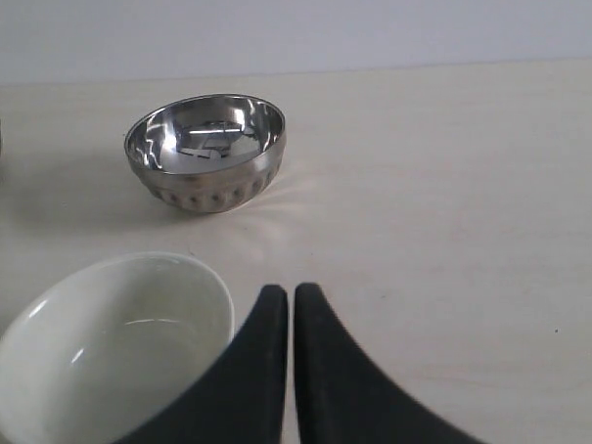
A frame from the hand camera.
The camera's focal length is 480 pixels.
1. Is the dimpled steel bowl located at (x=205, y=151) left or right of the gripper, and by how much?
1: right by 77 mm
2: left by 77 mm
2: left by 77 mm
2. how much do we translate the arm in the plane perpendicular to the gripper's axis to target the white bowl located at (x=110, y=356)
1: right by 114 mm, then down by 133 mm
2: left by 114 mm, then down by 133 mm
3: right by 114 mm, then up by 133 mm
4: left by 114 mm, then up by 133 mm
2: left by 114 mm, then down by 133 mm
